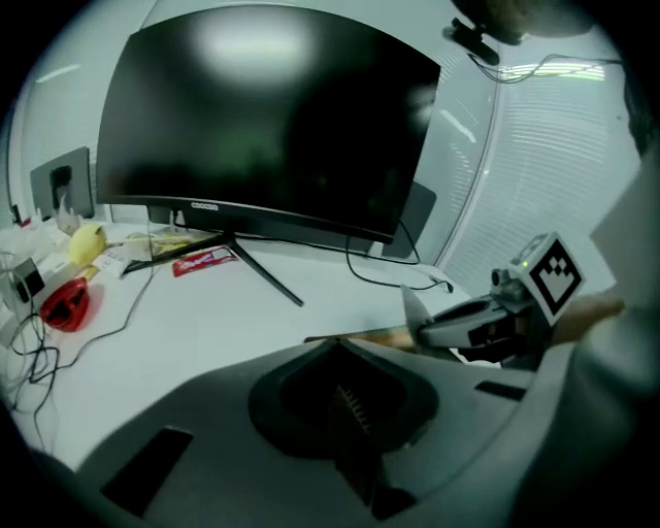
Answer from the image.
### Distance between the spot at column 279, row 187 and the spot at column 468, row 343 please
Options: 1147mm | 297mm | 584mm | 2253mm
297mm

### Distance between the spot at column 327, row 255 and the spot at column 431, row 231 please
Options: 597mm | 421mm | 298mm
421mm

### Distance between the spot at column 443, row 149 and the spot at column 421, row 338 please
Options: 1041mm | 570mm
570mm

